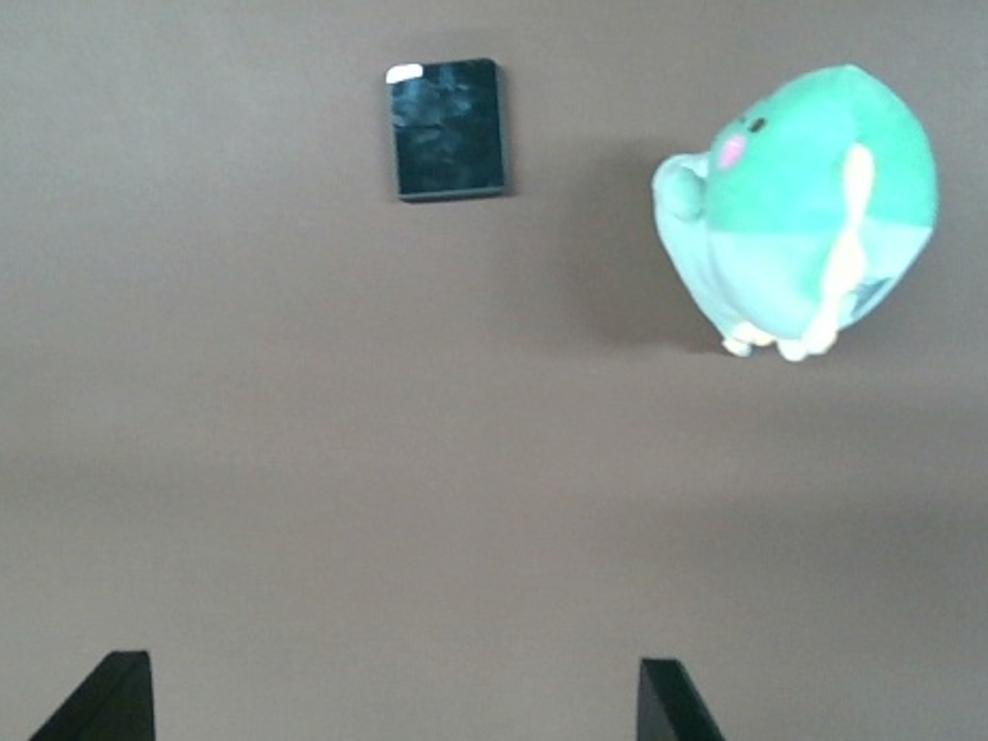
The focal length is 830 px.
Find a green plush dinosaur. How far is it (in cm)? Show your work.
Position in the image: (790, 225)
Edges: (745, 113), (869, 310)
Apparent size = sqrt((869 - 745)^2 + (310 - 113)^2) = 233 px
True size: about 10.9 cm
Distance = focal length * true size / apparent size = 830 * 10.9 / 233 = 38.8 cm
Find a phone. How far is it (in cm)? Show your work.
Position in the image: (449, 101)
Edges: (442, 63), (454, 197)
Apparent size = sqrt((454 - 442)^2 + (197 - 63)^2) = 135 px
True size: about 8.5 cm
Distance = focal length * true size / apparent size = 830 * 8.5 / 135 = 52.3 cm
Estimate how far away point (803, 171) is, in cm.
36.9
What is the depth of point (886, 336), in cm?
54.5
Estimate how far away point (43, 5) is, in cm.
54.9
